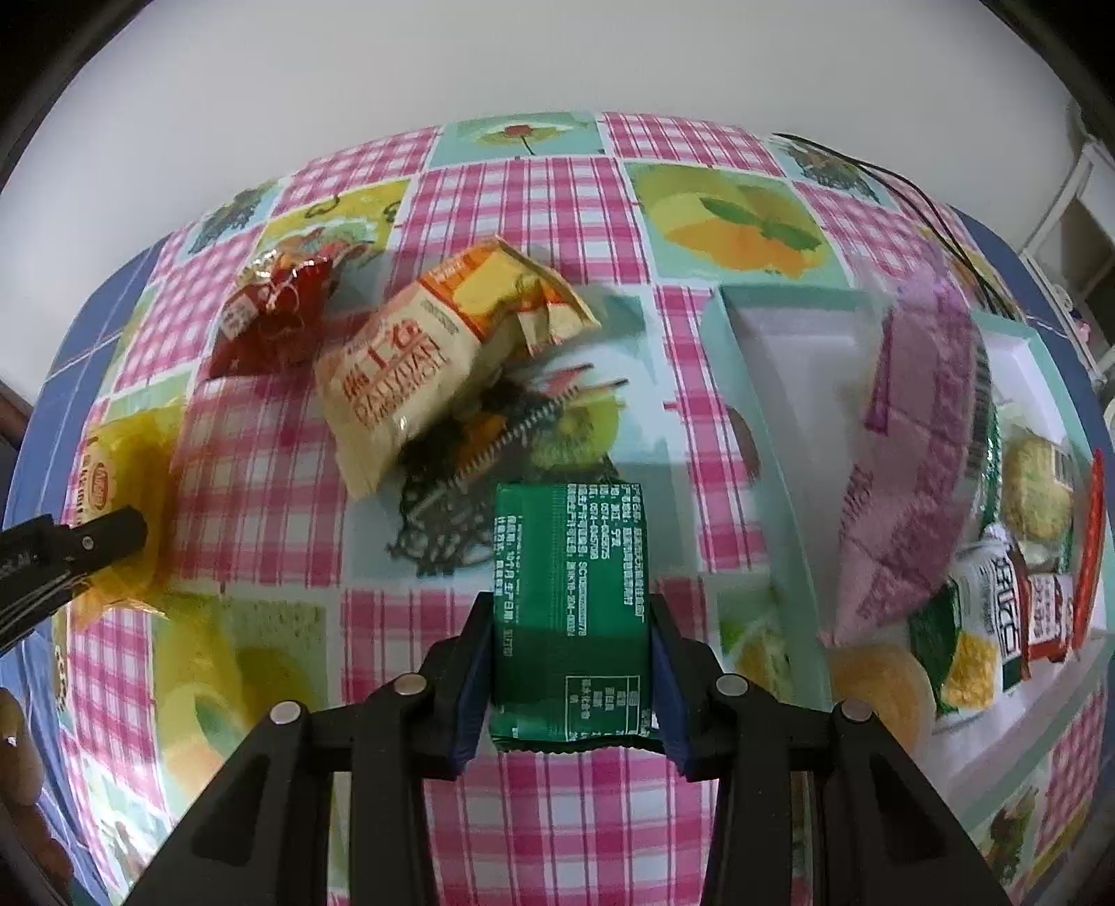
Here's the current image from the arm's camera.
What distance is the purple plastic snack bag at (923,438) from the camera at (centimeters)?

Around 7.5 cm.

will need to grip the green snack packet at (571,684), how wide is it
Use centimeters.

I'd estimate 3.9 cm.

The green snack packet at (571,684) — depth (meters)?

Its depth is about 0.099 m.

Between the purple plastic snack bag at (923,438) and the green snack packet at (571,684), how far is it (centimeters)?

Roughly 10.6 cm in a straight line.

